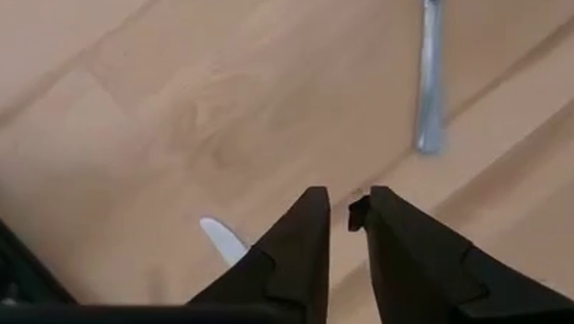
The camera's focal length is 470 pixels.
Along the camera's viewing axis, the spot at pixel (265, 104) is 0.326 meters out.
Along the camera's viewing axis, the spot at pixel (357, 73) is 0.321 meters out.
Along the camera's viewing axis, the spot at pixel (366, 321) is 0.358 meters out.
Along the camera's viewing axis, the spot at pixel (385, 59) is 0.318 meters out.
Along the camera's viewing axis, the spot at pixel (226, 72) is 0.322 meters out.
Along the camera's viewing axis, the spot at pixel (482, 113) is 0.325 meters out.
